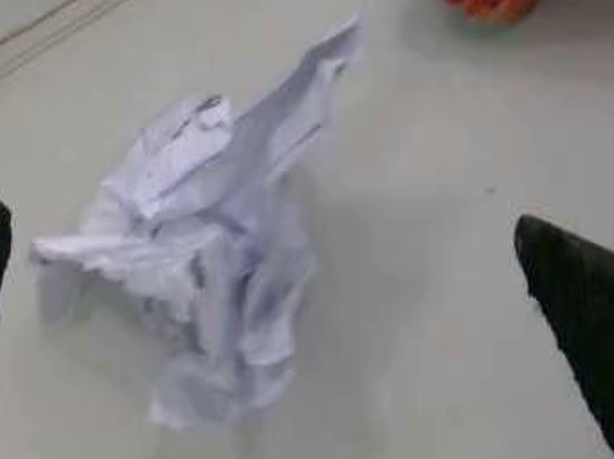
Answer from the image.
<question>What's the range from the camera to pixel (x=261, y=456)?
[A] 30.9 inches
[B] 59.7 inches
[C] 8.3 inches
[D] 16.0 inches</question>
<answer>C</answer>
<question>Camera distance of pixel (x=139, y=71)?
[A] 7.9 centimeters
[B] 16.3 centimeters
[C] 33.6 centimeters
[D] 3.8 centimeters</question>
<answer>C</answer>
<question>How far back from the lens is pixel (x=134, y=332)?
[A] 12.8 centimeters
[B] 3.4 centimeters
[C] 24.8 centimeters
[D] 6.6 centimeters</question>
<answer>C</answer>
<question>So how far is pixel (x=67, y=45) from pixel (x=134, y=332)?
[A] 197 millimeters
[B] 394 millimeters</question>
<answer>A</answer>
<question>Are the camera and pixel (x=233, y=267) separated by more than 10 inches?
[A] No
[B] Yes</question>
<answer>A</answer>
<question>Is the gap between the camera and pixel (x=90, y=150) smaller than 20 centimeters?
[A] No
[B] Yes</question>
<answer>A</answer>
